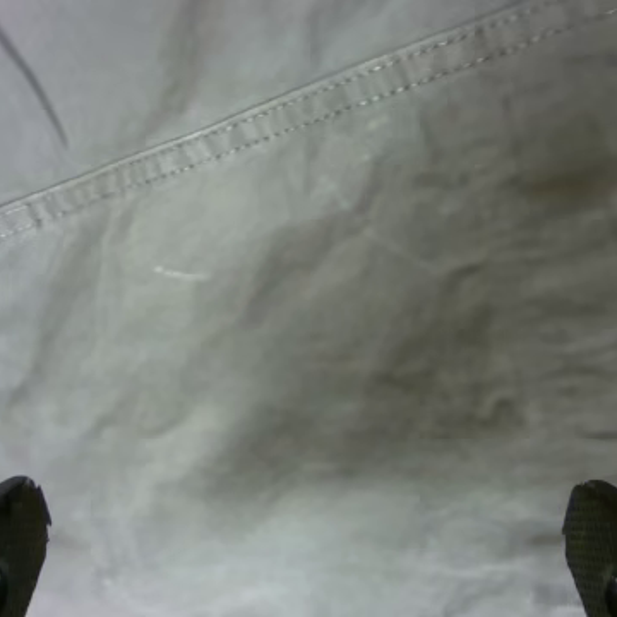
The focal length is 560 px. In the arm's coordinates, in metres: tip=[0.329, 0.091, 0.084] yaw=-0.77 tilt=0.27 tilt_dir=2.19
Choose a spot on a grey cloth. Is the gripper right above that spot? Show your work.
Grey cloth: at (410, 302)
Spot straight below the gripper: (384, 310)
Offset right in the picture ≈ 0.008 m
Offset up in the picture ≈ 0.005 m
Picture right, in the arm's axes = (cos(yaw), sin(yaw)) = (cos(-0.77), sin(-0.77)) = (0.718, -0.696)
Picture up, in the arm's axes = (-sin(yaw), cos(yaw)) = (0.696, 0.718)
Move = offset right × picture right + offset up × picture up = 0.008 × (0.718, -0.696) + 0.005 × (0.696, 0.718) = (0.009, -0.002) m
New position = tip + move = (0.329, 0.091) + (0.009, -0.002) = (0.338, 0.089) m
Length of the move = √(0.009² + (-0.002)²) = 0.009 m
Lined up (within 0.02 m)? 0.009 < 0.02, so yes
